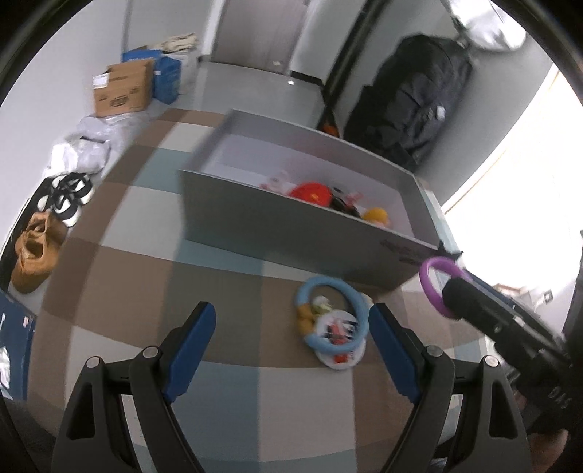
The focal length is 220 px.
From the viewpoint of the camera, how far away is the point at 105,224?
13.2 cm

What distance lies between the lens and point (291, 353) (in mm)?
132

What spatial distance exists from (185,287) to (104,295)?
6.0 cm

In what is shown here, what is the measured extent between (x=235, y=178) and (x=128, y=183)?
104 millimetres

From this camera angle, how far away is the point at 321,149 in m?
0.187

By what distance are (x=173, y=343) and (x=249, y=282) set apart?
0.265 ft

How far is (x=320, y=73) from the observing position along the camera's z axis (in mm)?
1828

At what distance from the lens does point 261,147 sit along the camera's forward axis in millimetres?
189

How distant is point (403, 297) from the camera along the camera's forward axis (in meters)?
0.185

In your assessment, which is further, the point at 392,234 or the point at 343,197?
the point at 343,197

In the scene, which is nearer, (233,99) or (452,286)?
(452,286)

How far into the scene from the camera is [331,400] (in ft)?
0.393

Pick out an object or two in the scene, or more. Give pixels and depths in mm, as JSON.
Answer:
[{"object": "white disc", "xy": [342, 360], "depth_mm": 132}, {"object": "box", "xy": [273, 226], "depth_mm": 132}]

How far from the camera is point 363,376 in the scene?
0.135 metres

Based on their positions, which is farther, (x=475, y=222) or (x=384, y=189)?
(x=475, y=222)

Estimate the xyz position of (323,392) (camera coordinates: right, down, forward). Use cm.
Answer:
(2.1, 9.2, 12.2)

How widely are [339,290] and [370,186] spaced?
4.44 inches

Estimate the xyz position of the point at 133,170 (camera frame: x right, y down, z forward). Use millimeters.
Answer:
(-151, -75, 167)
